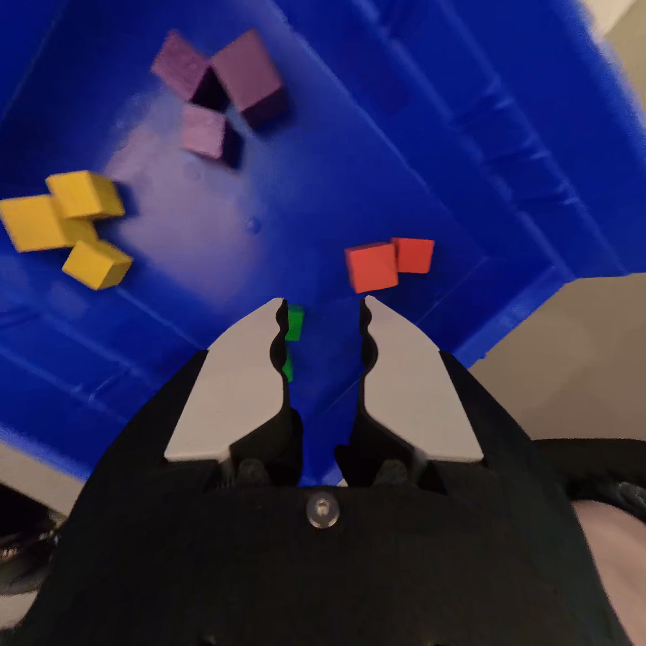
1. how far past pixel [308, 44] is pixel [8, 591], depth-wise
Pixel [8, 591] sits 5.1 inches further back.
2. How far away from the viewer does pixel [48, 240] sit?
5.6 inches or so.
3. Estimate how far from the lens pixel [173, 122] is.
About 6.0 inches.
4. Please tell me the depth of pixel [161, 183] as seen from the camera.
Around 6.3 inches.
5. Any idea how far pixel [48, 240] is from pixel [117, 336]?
approx 2.3 inches
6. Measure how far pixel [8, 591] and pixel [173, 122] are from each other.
Somewhere around 18.3 inches.
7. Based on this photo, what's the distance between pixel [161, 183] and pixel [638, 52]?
Roughly 11.5 inches.
